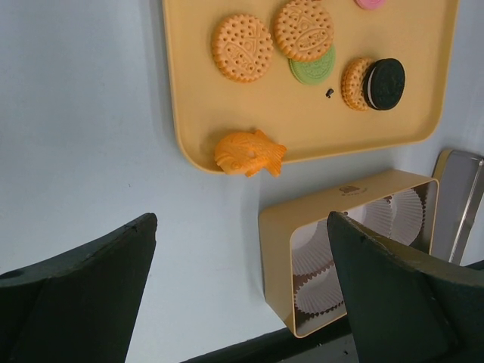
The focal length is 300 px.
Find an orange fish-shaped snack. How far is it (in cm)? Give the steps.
Position in the image: (243, 153)
Edge pixels: (250, 133), (250, 176)
Span in pixels = 176 - 133 = 43 px
Real span: about 3.3 cm
Depth = focal length * real span / span in pixels = 300 * 3.3 / 43 = 23.0 cm
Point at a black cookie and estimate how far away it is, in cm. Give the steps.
Position in the image: (383, 85)
Edge pixels: (384, 59), (384, 110)
Span in pixels = 110 - 59 = 51 px
Real span: about 4.5 cm
Depth = focal length * real span / span in pixels = 300 * 4.5 / 51 = 26.5 cm
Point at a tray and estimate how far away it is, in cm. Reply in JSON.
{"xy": [409, 30], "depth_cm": 29.8}
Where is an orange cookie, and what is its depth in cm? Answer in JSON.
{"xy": [243, 48], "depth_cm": 21.3}
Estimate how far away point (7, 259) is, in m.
0.190
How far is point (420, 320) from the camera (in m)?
0.070
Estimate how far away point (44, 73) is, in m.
0.175
